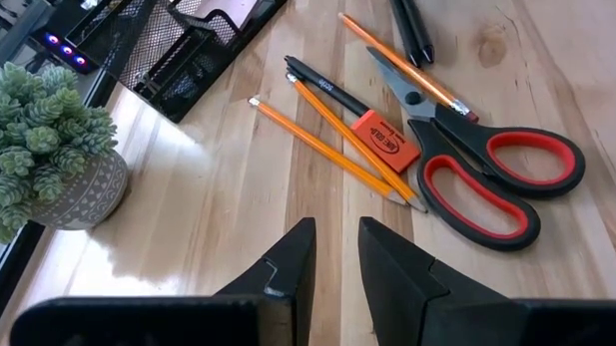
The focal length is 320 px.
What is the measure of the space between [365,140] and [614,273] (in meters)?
0.143

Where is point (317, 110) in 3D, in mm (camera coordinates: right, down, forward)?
(9, -53, 274)

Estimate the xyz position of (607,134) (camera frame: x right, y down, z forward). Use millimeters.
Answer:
(161, -21, 169)

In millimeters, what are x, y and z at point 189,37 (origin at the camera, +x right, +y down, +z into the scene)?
(-134, -153, 369)

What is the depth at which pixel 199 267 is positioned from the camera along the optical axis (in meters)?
0.245

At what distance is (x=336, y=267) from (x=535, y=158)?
0.131 m

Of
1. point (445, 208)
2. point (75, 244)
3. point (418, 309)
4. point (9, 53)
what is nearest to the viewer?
point (418, 309)

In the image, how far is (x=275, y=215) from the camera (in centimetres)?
23.9

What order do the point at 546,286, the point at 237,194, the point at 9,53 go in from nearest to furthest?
1. the point at 546,286
2. the point at 237,194
3. the point at 9,53

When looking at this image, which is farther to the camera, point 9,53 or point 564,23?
point 9,53

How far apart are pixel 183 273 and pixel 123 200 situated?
0.134 m

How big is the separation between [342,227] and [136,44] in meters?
0.311

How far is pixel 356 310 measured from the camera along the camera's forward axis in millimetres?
180

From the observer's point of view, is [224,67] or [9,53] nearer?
[224,67]

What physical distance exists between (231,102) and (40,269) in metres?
0.266

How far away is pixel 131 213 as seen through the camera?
12.47 inches

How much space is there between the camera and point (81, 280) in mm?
300

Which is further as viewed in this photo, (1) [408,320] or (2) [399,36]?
(2) [399,36]

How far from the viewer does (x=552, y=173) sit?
17.1 centimetres

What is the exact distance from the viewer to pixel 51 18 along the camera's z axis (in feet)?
9.906

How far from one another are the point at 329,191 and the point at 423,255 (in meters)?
0.152

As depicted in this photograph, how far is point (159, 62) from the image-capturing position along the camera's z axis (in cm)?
36.7

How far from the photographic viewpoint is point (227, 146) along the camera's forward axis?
11.93 inches
